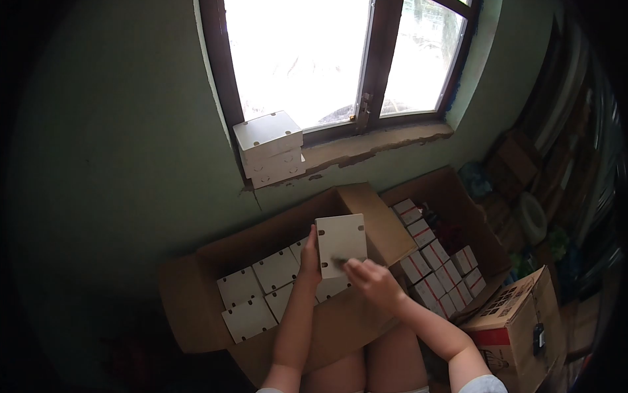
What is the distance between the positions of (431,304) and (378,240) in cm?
45.9

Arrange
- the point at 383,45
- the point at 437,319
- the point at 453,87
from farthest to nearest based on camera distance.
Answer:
the point at 453,87
the point at 383,45
the point at 437,319

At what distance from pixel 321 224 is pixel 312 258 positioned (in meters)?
0.076

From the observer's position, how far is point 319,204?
0.609 m

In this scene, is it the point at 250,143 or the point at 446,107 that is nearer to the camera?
the point at 250,143

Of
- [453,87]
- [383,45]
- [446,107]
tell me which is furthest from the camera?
[446,107]

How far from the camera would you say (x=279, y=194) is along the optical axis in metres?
0.540

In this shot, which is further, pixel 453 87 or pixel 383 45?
pixel 453 87

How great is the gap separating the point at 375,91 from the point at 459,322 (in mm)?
826

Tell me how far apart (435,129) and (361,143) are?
1.134ft

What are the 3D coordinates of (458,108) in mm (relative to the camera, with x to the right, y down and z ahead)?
(579, -359, 611)

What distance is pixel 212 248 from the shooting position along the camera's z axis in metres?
0.513

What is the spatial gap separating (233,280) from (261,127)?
459 mm

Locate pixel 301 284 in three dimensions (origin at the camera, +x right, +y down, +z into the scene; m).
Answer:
(-0.027, 0.190, 0.411)

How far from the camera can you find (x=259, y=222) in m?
0.554

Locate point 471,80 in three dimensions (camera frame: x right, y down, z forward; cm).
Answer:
(58.6, -44.0, 49.8)

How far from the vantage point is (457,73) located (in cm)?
51.5

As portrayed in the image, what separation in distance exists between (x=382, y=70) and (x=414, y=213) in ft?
2.275

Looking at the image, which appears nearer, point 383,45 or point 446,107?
point 383,45

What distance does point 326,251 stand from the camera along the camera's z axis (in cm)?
42.1

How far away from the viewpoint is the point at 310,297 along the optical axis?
1.356 feet

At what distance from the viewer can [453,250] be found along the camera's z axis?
2.899ft

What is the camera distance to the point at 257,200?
0.522 metres
